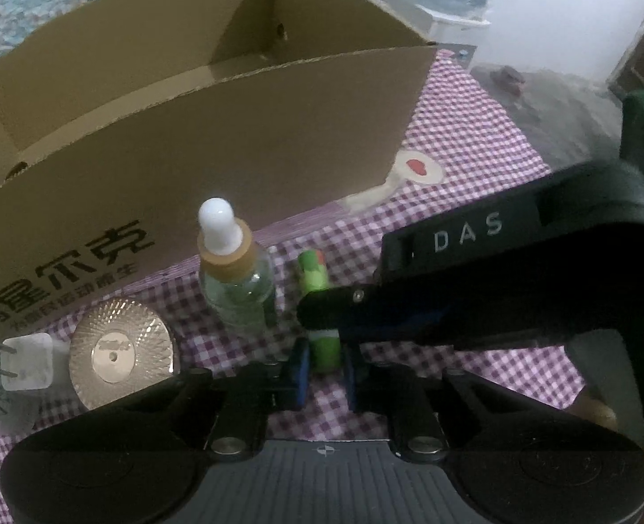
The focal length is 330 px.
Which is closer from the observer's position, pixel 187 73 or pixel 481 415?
pixel 481 415

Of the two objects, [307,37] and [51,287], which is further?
[307,37]

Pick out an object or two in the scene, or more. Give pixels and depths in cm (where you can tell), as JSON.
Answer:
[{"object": "clear dropper bottle", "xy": [237, 285]}, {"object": "slim green tube", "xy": [326, 353], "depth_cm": 14.8}, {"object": "open cardboard box", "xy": [202, 156], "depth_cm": 12.3}, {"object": "purple checked cloth", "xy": [468, 156], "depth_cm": 24.5}]

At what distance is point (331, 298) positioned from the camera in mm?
138

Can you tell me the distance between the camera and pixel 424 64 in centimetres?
13.0

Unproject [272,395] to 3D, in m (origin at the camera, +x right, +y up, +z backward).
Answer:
(-0.015, -0.039, -0.091)

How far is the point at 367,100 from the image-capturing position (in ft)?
0.453

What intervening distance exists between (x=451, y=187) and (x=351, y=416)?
17.1 centimetres

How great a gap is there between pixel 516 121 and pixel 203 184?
131.0 cm

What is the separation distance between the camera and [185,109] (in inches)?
3.89

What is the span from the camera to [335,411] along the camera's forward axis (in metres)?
0.155

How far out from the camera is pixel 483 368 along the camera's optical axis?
0.168 m

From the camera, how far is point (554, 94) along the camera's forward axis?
124.2 cm

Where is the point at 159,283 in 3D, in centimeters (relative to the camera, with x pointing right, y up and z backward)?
(-9.3, -1.2, -17.6)

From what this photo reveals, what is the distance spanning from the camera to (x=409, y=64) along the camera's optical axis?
0.415 ft

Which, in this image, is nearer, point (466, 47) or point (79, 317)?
point (79, 317)

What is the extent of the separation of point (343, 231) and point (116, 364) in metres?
0.144

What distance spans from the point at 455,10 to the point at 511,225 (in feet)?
3.251
